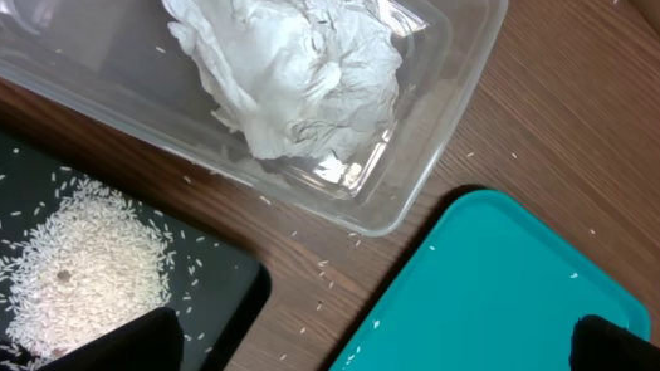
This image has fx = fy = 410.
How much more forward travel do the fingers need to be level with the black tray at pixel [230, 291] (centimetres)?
19.9 centimetres.
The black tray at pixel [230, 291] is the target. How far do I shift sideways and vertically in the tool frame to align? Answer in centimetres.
12.5 centimetres to the left / 15.9 centimetres down.
